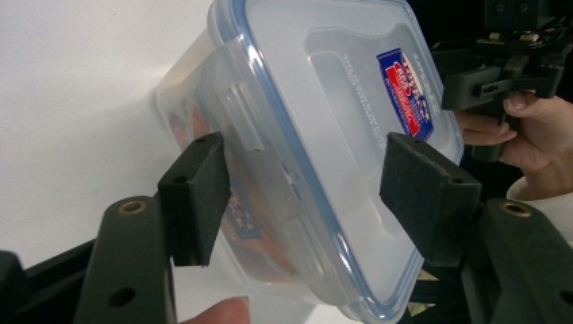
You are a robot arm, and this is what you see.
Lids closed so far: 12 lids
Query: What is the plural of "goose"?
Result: Geese.
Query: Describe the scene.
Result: A clear plastic container with a lid and a red and blue label sits between two black gripper jaws. The surface behind it is pale. On the right, a hand holds a black device against a dark background.
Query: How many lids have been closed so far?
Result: 12 lids have been closed so far.
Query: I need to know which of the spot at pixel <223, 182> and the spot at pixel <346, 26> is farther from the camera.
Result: the spot at pixel <346, 26>
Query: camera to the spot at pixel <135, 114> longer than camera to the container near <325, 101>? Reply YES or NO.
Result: YES
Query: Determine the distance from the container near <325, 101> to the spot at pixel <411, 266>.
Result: 64 mm
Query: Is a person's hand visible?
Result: Yes, on the right.
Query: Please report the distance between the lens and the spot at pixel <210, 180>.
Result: 78 mm
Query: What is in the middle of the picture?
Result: It is a clear plastic container with a lid.
